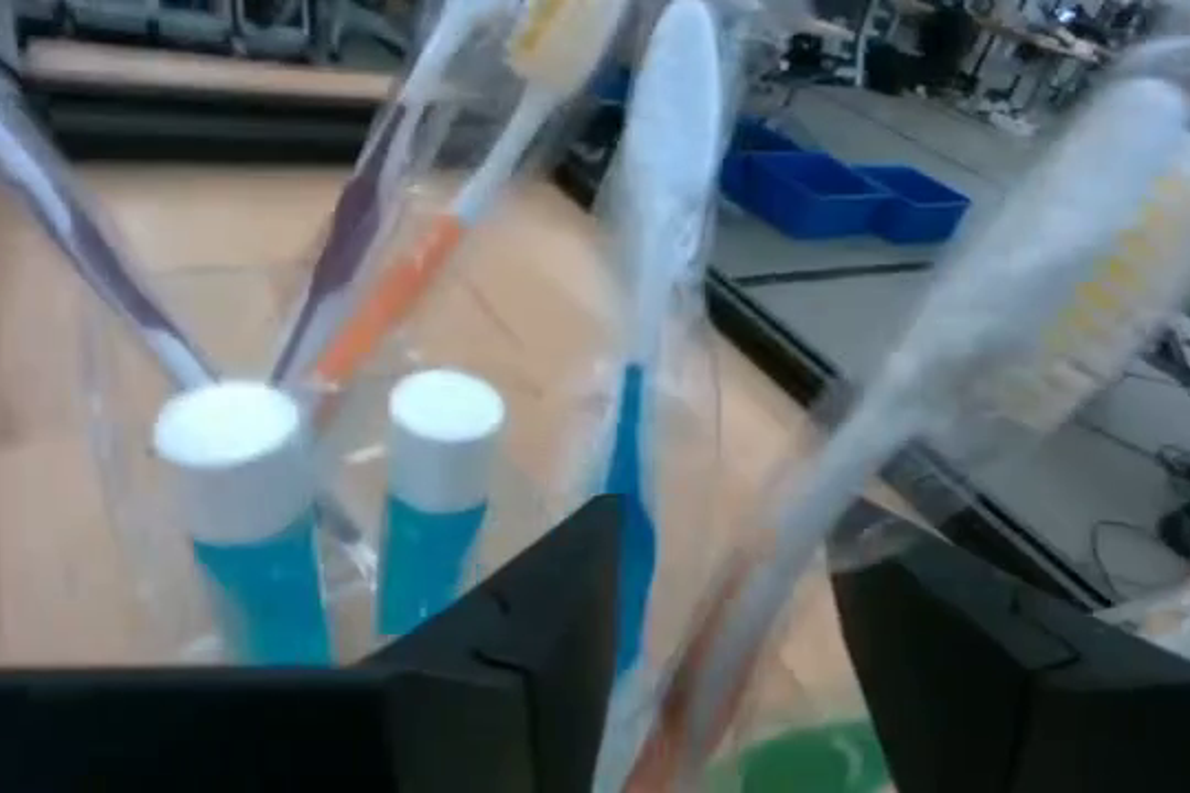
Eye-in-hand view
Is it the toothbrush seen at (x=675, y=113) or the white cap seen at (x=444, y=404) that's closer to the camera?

toothbrush

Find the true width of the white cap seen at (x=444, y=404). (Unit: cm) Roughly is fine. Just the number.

2

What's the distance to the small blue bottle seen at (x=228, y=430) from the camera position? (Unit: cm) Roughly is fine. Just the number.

12

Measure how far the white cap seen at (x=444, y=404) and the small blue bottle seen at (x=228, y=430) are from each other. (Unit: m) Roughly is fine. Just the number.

0.04

